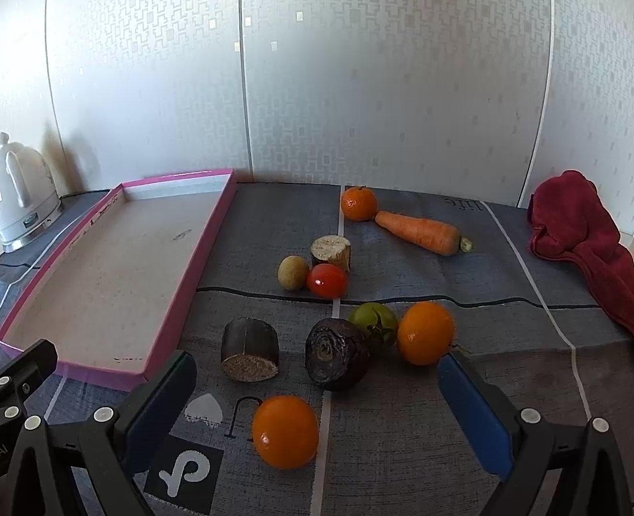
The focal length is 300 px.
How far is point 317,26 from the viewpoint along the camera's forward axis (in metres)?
0.259

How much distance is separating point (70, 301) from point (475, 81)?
1.664 ft

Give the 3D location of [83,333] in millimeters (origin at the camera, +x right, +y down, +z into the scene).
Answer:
(-196, 62, 184)

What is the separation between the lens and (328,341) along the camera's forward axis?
0.160 metres

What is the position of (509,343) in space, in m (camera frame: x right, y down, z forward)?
(0.143, 0.062, 0.178)

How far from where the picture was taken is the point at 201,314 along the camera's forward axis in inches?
8.18

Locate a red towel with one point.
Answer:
(619, 275)

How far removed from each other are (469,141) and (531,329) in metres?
0.247

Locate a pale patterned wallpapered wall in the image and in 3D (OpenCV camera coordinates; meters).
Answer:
[370,74], at (0.062, -0.213, 0.290)

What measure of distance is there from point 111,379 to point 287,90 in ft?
1.114

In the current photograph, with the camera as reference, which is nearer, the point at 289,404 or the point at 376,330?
the point at 289,404

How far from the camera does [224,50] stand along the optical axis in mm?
283

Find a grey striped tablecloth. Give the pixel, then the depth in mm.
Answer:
[419, 433], 138 mm

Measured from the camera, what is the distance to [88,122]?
34.0 centimetres

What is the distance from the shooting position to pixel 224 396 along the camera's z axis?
158 millimetres

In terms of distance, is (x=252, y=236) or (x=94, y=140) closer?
(x=252, y=236)

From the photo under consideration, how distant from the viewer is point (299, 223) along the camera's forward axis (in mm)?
309

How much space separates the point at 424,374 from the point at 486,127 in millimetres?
314

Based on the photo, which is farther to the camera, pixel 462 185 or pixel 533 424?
pixel 462 185

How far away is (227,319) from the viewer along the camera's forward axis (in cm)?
20.5
